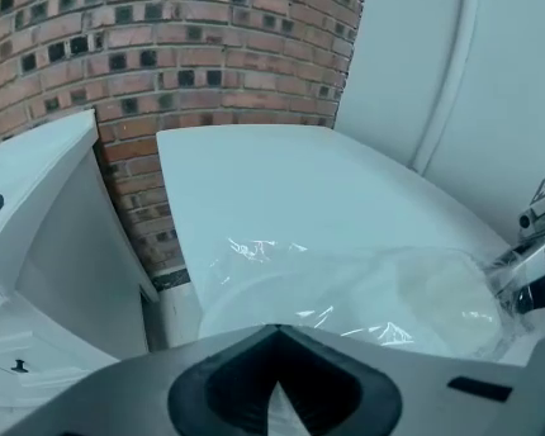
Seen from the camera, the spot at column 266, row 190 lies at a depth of 25.9 centimetres.
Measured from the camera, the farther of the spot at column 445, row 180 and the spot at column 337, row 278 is the spot at column 445, row 180.
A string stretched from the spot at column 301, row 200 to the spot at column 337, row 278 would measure 12.1 centimetres.
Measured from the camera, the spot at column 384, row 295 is 14.8 centimetres away.
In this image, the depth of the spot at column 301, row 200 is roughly 25.0 centimetres.
